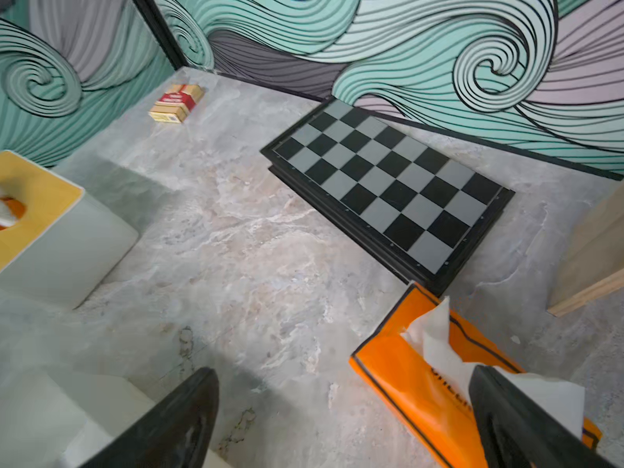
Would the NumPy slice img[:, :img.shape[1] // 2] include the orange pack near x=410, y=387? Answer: No.
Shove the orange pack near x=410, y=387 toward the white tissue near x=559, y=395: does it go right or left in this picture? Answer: Right.
